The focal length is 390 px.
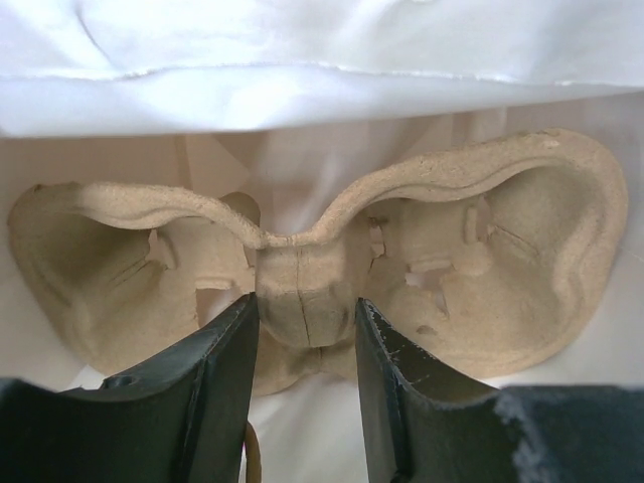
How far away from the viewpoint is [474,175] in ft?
0.39

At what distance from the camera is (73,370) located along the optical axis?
0.525ft

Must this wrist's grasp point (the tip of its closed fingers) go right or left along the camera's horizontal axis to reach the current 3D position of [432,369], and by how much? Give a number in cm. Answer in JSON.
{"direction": "right", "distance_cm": 3.1}

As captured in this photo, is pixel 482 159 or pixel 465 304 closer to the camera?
pixel 482 159

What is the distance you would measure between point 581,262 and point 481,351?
2.08 inches

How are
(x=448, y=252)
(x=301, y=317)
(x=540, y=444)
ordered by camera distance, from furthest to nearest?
(x=448, y=252), (x=301, y=317), (x=540, y=444)

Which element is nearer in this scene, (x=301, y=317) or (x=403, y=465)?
(x=403, y=465)

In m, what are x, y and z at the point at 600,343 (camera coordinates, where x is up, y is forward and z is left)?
(-0.037, 0.144, -0.101)

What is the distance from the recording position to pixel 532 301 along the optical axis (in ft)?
0.50

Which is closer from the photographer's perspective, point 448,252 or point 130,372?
point 130,372

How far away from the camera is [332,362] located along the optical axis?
15.7 centimetres

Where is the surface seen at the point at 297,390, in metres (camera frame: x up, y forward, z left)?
(-0.060, 0.159, 0.013)

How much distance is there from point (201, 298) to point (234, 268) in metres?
0.02

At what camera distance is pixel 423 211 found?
6.15 inches

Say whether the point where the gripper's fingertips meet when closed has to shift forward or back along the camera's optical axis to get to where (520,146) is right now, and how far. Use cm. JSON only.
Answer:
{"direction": "back", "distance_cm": 3.4}

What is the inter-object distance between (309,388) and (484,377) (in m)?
0.07

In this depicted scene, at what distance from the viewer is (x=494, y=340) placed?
6.33 inches

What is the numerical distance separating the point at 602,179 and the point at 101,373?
0.20 meters

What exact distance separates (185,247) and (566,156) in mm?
137

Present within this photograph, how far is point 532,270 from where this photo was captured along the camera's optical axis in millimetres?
149

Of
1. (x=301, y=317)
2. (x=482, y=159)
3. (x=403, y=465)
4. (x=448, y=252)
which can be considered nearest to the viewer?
(x=403, y=465)

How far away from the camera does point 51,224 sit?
0.443 ft

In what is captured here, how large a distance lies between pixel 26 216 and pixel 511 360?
18.6 cm

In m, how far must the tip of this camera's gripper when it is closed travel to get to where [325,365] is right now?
0.03

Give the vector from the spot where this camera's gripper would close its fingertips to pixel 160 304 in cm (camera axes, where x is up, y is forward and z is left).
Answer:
(-0.2, 2.3, 6.6)

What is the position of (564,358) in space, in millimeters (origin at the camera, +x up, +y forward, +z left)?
(-45, 153, -93)

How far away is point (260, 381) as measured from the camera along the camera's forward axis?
0.16 metres
